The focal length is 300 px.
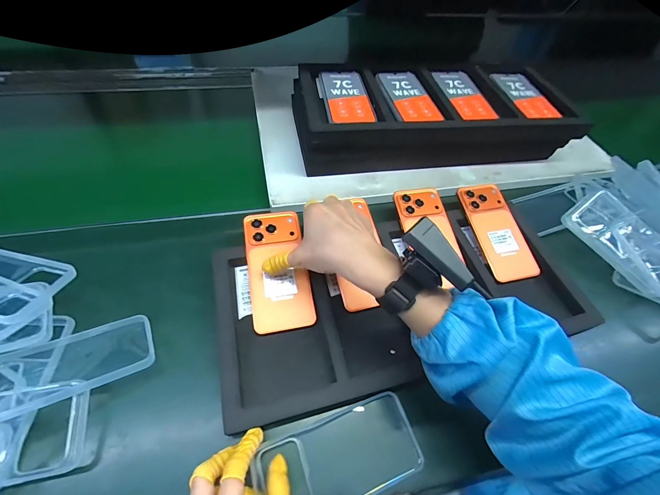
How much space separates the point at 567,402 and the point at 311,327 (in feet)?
0.84

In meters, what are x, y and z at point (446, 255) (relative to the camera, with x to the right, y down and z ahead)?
(0.100, 0.007, 0.262)

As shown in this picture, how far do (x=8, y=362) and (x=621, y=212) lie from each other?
0.83 metres

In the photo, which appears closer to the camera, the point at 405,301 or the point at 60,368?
the point at 405,301

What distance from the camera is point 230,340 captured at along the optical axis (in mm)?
348

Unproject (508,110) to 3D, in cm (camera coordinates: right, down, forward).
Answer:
(31.8, -24.3, 54.1)

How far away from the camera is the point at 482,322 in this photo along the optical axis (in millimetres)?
250

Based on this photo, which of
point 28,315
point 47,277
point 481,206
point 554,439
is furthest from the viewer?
point 481,206

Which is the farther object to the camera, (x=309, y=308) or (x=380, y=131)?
(x=380, y=131)

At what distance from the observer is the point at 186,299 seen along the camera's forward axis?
40.7 cm

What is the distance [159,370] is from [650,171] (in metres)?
0.76

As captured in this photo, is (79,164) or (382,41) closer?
(79,164)

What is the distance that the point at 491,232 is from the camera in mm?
469

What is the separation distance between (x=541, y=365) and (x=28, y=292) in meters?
0.51

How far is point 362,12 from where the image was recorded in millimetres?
1419

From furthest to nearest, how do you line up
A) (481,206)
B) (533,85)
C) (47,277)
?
(533,85), (481,206), (47,277)

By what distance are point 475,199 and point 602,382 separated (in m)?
0.30

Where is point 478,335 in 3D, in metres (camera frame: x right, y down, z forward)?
(0.120, 0.071, 0.246)

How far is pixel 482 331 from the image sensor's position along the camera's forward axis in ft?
0.81

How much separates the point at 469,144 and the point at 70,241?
2.116ft

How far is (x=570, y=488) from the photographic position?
0.764ft

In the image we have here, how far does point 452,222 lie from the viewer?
475 mm

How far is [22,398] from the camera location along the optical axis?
11.66 inches
